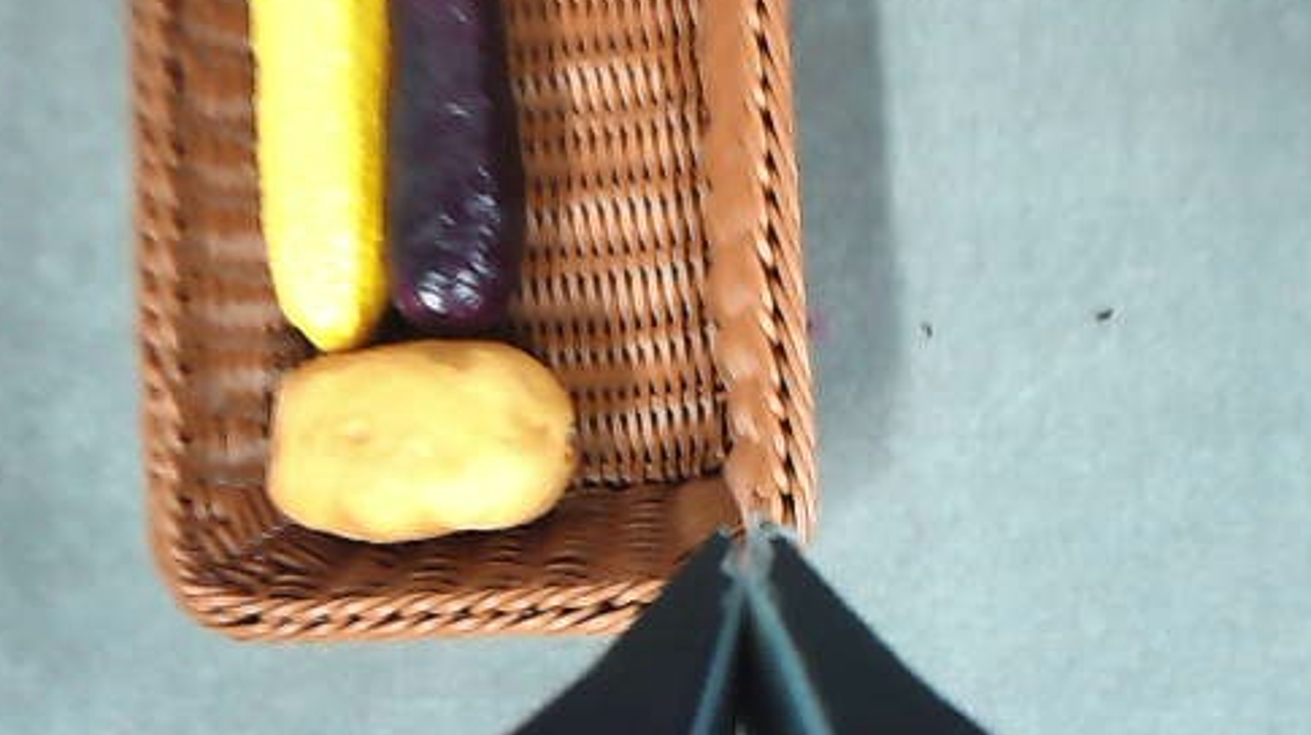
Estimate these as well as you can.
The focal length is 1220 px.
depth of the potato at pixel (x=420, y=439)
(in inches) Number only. 12.7
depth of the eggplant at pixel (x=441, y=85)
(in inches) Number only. 13.7
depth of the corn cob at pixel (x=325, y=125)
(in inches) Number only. 13.5
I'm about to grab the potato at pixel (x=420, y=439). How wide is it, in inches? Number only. 2.1
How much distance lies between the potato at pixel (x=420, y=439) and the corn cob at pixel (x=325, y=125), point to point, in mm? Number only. 94
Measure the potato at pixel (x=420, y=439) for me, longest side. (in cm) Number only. 8.2
